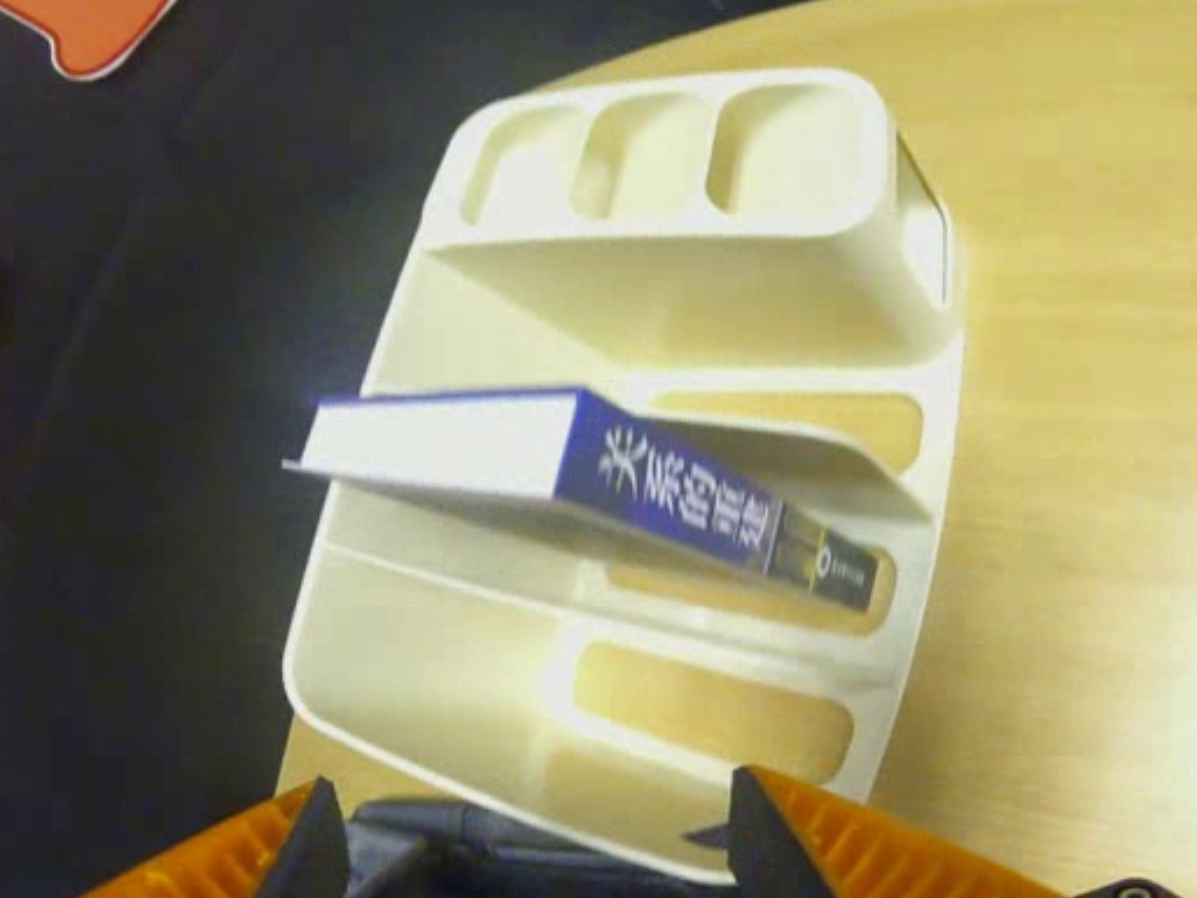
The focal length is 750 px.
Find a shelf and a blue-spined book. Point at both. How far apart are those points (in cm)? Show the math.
Shelf: pixel (638, 616), depth: about 41.6 cm
Blue-spined book: pixel (614, 479), depth: about 19.5 cm
Gap in the image plane: about 9.6 cm
Depth gap = 41.6 - 19.5 = 22.1 cm
Total distance = sqrt(gap in the image plane^2 + depth gap^2) = sqrt(9.6^2 + 22.1^2) = 24.1 cm
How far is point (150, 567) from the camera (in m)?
0.54
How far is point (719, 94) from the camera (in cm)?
27.7
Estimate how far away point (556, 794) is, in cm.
33.2
